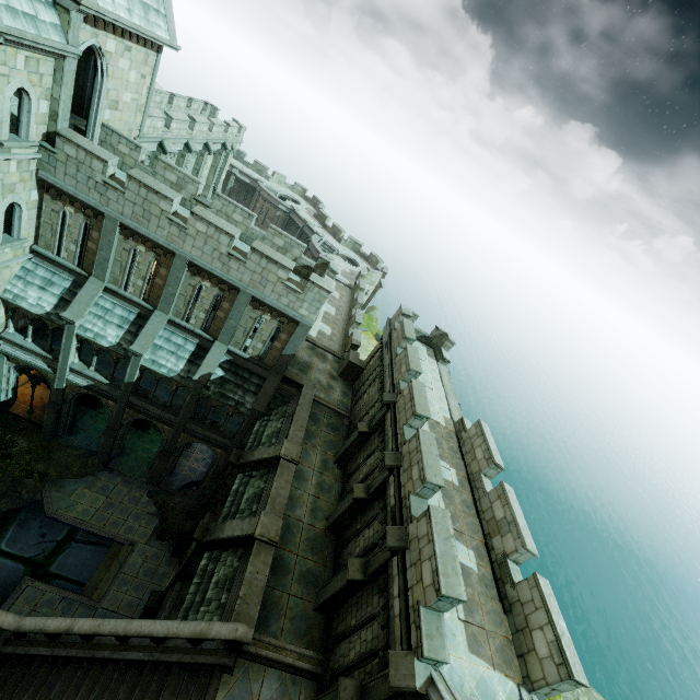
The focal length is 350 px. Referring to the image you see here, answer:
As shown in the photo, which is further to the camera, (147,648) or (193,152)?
(193,152)

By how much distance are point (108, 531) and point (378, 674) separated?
17.8m

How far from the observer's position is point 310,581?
1240 centimetres

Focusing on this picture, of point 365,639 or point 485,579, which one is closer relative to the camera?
point 365,639

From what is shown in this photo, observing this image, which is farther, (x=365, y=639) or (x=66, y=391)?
(x=66, y=391)

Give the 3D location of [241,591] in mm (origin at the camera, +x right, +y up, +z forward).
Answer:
(-3253, -7208, 10461)

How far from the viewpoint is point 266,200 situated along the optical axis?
155 ft

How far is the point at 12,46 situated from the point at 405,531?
64.2 feet

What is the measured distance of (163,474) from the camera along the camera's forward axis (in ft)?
72.9

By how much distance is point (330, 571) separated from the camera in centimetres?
1306

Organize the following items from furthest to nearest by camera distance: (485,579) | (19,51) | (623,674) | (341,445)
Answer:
(623,674) > (341,445) > (19,51) > (485,579)

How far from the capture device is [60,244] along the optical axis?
651 inches

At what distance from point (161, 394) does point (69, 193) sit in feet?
36.3

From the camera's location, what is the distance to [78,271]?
16750 millimetres

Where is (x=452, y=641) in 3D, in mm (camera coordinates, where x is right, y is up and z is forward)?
(2449, -6981, 8383)

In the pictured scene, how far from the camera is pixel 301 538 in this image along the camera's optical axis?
1340cm

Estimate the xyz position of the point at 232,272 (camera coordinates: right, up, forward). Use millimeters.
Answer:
(-5443, 3570, 16203)

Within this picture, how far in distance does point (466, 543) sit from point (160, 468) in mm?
18123

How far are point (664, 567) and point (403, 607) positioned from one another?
10898cm

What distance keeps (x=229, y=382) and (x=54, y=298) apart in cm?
900

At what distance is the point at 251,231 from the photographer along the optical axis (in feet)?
61.0

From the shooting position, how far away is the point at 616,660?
5019 cm

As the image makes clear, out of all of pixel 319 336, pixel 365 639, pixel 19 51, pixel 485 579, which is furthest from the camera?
pixel 319 336
